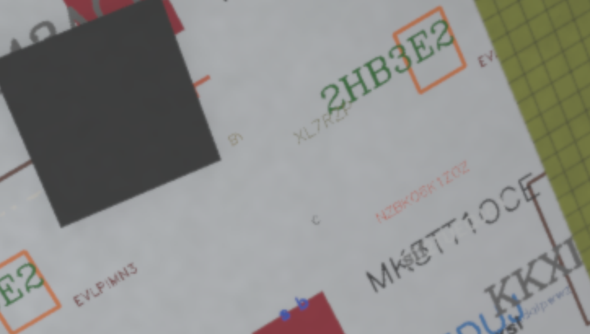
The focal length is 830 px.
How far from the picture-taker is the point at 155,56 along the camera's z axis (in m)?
0.41

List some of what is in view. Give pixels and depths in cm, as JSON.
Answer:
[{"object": "tile", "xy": [106, 109], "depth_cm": 40.8}]

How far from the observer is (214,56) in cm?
42.5

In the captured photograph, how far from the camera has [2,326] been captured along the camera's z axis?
41.1cm

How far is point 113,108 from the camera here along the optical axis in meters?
0.41

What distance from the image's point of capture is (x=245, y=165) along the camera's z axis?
0.44 metres
